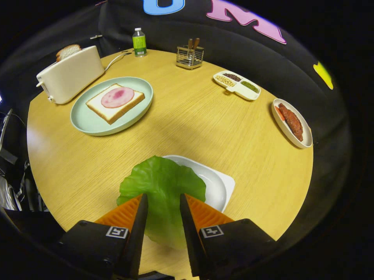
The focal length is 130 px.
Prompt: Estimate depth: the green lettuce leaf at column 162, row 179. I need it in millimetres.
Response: Maybe 145 mm.

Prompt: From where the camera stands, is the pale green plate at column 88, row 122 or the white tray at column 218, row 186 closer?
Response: Going with the white tray.

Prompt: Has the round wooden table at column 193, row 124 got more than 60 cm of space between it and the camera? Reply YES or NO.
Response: NO

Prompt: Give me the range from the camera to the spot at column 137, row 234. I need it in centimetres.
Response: Depth: 6.1 cm.

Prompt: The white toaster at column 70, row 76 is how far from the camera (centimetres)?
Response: Around 20.0 cm.

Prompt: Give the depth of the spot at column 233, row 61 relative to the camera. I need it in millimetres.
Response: Its depth is about 449 mm.

